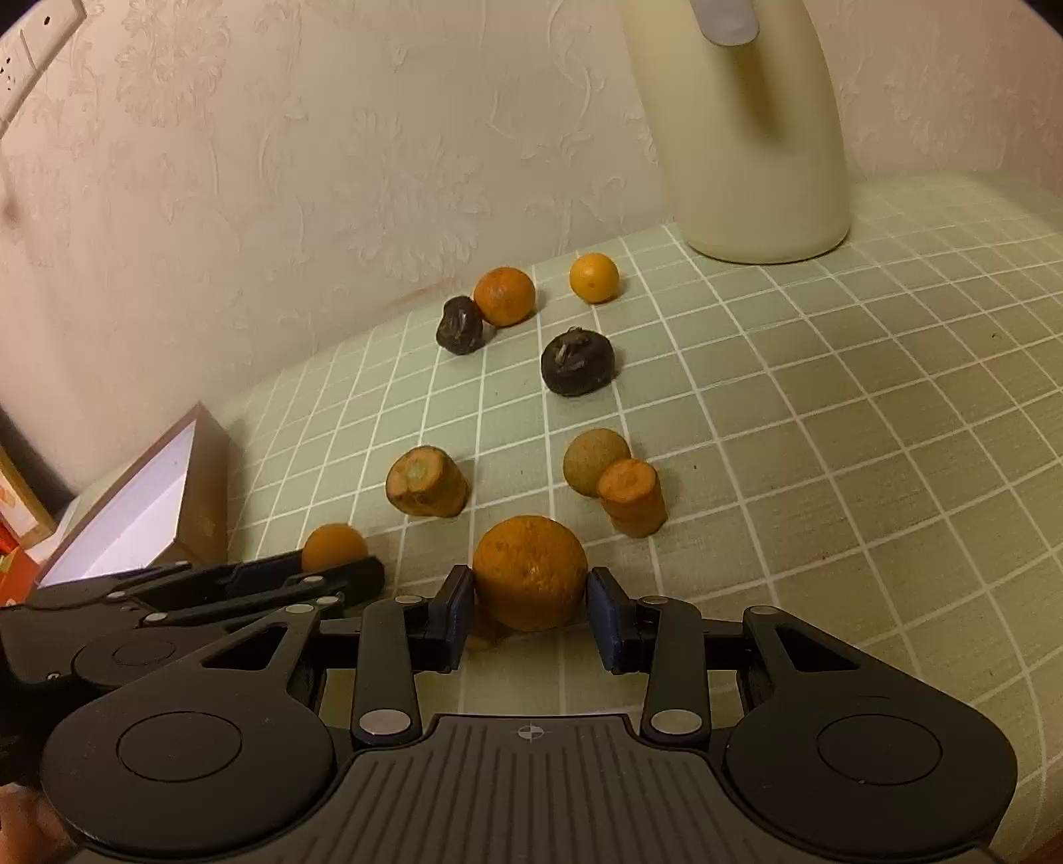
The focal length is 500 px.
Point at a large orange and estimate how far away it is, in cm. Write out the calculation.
Position in the image: (503, 295)
Opposite edges: (480, 310), (532, 281)
Span in the image = √((532 − 480)² + (310 − 281)²) = 60 px
Physical span ≈ 4.0 cm
Depth = focal length × physical span / span in the image = 500 × 4.0 / 60 = 33.3 cm
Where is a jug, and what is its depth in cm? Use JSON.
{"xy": [732, 79], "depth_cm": 19.6}
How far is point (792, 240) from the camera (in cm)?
26.2
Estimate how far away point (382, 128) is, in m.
0.33
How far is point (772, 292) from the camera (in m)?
0.26
